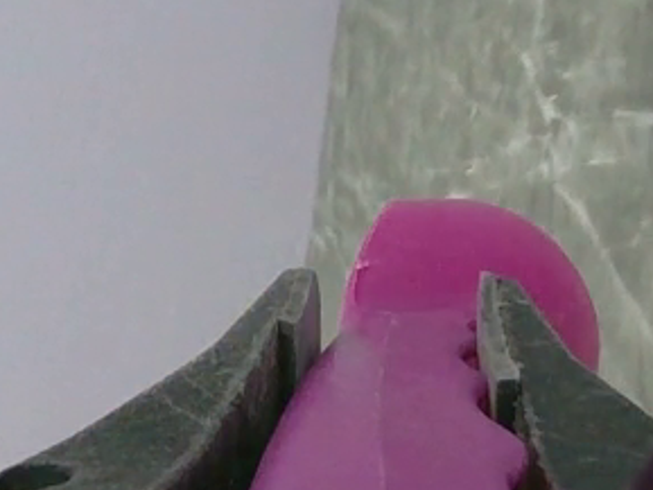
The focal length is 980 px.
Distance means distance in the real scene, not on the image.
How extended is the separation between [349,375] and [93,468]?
4.2 centimetres

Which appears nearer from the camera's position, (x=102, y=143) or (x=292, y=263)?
(x=102, y=143)

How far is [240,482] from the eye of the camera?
0.085 meters

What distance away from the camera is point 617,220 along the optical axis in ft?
1.246

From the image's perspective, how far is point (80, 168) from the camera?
0.594 meters

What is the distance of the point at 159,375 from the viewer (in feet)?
2.102

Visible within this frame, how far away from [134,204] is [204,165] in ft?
0.159

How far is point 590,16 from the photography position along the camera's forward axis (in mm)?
400

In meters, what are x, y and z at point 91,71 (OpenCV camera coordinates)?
(-0.135, -0.102, 0.584)

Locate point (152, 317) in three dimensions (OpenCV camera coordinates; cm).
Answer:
(-10.6, 4.4, 63.0)

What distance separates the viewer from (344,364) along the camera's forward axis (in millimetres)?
127

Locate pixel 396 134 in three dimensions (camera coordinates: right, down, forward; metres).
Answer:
(0.040, -0.063, 0.553)

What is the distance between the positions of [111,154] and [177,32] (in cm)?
8.3

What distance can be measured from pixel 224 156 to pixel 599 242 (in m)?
0.299

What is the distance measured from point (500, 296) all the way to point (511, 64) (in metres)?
0.335

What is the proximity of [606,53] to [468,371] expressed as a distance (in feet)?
0.986

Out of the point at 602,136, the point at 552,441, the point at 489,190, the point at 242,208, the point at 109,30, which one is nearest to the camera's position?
the point at 552,441

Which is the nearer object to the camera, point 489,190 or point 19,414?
point 489,190

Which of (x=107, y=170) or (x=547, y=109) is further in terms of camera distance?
(x=107, y=170)

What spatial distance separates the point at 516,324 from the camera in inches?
4.78

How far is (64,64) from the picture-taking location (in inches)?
22.74

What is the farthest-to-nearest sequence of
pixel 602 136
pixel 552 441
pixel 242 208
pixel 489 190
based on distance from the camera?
pixel 242 208
pixel 489 190
pixel 602 136
pixel 552 441

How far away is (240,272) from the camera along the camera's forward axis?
64.6 centimetres
